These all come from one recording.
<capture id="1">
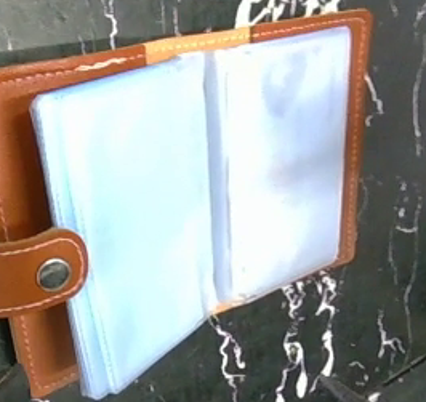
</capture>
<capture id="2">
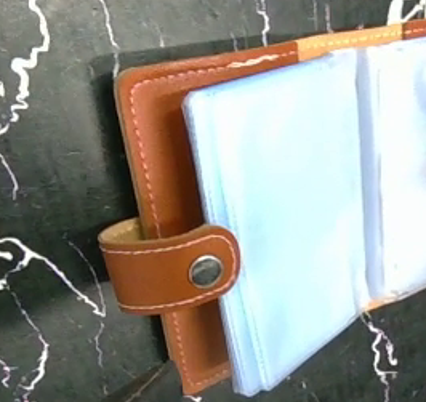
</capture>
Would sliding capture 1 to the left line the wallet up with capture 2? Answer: No.
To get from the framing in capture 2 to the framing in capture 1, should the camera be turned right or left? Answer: Right.
